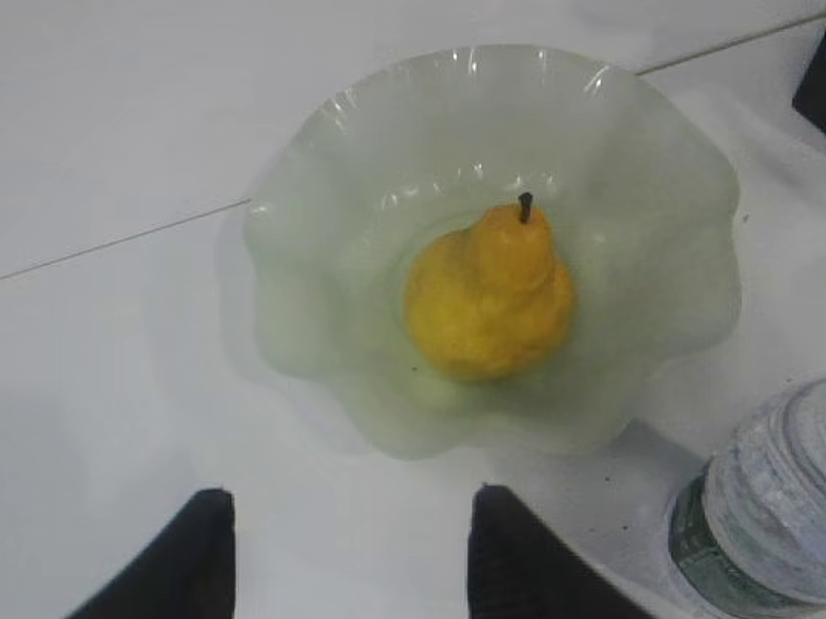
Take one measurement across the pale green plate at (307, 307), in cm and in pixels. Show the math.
Real span ~ 20.9 cm
Edge pixels: (252, 263), (730, 234)
Apparent span = sqrt((730 - 252)**2 + (263 - 234)**2) = 479 px
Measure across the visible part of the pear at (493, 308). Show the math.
Real span ~ 6.9 cm
Edge pixels: (455, 232), (524, 370)
Apparent span = sqrt((524 - 455)**2 + (370 - 232)**2) = 154 px
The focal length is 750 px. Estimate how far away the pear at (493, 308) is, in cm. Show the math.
Distance = focal length * real span / apparent span = 750 * 6.9 / 154 = 33.6 cm
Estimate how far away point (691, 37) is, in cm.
43.9
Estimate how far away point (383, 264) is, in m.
0.40
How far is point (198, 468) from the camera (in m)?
0.37
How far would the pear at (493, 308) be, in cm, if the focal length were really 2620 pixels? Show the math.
Distance = focal length * real span / apparent span = 2620 * 6.9 / 154 = 117.4 cm
